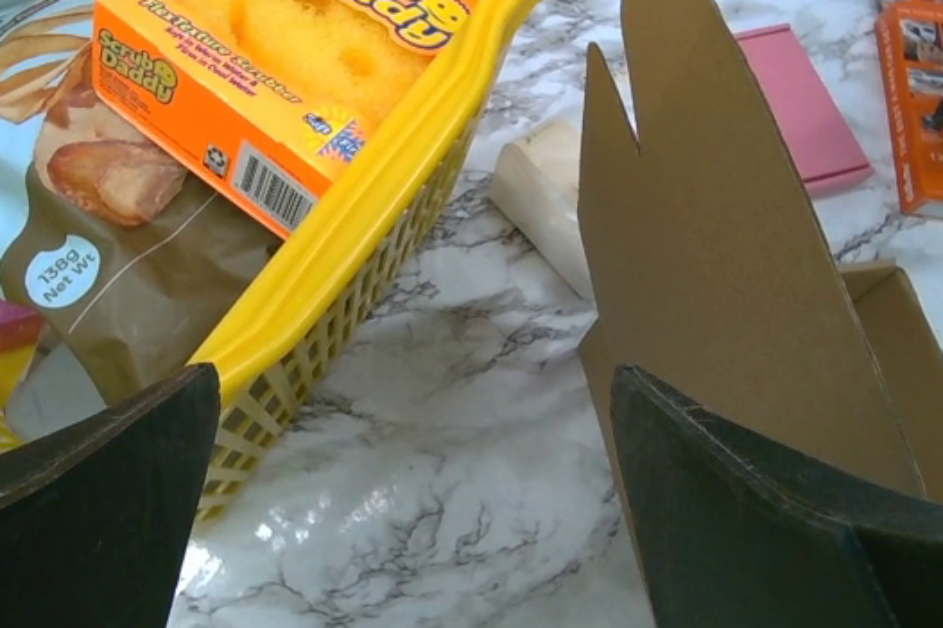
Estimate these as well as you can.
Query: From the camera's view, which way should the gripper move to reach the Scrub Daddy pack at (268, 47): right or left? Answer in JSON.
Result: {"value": "left"}
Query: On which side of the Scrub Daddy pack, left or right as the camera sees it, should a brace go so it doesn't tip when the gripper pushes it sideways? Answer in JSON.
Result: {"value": "left"}
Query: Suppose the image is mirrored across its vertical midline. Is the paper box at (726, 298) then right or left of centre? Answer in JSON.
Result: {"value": "left"}
